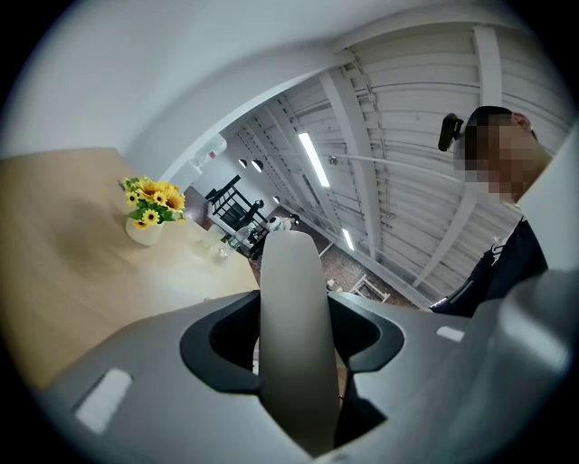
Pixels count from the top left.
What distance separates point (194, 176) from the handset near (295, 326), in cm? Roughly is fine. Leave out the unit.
186

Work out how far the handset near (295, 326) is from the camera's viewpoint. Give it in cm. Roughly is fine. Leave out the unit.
9

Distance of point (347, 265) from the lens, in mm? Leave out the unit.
4759

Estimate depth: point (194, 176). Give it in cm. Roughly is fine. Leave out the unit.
137

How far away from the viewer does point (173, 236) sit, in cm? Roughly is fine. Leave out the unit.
43

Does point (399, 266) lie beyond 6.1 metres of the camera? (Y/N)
N

